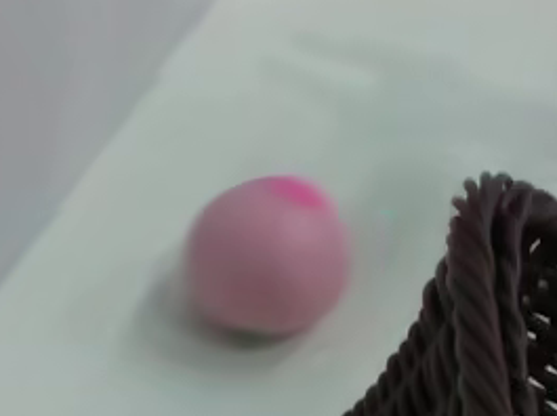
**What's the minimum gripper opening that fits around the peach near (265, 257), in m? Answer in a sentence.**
Measured across, the peach near (265, 257) comes to 0.066 metres.

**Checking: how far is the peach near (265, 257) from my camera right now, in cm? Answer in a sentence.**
The estimated depth of the peach near (265, 257) from the camera is 47.8 centimetres.

